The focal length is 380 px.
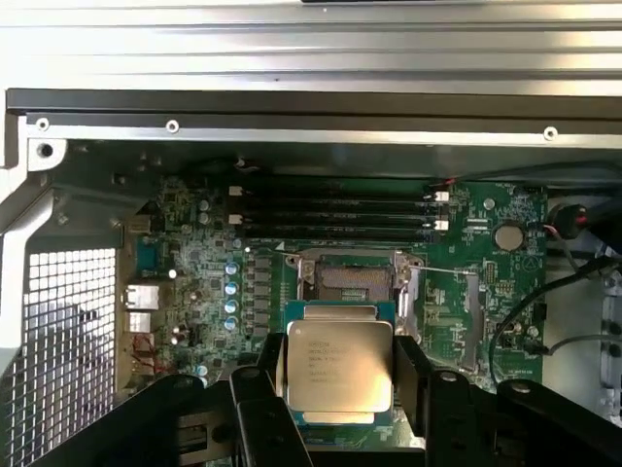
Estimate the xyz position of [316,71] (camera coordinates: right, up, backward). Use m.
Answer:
(0.005, 0.137, -0.314)

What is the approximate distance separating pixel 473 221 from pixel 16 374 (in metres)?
0.290

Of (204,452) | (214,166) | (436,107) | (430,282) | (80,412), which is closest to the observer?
(204,452)

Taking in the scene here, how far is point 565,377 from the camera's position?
300 mm

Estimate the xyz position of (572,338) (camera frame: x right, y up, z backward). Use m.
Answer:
(0.208, -0.079, -0.300)

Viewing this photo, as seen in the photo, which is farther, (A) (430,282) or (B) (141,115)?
(A) (430,282)

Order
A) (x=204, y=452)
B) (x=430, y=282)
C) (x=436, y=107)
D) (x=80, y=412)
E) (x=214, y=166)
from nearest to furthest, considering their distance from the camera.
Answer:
1. (x=204, y=452)
2. (x=436, y=107)
3. (x=80, y=412)
4. (x=214, y=166)
5. (x=430, y=282)

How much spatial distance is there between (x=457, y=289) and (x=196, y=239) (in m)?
0.204

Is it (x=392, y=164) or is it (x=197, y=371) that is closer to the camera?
(x=392, y=164)

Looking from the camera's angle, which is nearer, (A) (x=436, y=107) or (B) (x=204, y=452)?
(B) (x=204, y=452)

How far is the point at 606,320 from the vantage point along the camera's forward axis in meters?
0.300

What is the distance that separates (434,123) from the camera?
13.8 centimetres

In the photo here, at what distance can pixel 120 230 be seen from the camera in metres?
0.261

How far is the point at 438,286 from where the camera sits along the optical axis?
290mm

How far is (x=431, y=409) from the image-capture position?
88 millimetres

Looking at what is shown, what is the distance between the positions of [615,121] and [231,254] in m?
0.241

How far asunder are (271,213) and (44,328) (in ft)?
0.524

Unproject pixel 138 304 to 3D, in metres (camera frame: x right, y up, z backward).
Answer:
(-0.122, -0.047, -0.269)

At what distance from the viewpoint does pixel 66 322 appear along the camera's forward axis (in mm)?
208

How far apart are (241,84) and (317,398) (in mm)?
264

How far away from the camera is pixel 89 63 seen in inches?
12.58

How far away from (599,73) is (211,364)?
38.6 cm

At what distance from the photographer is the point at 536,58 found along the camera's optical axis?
30.6cm
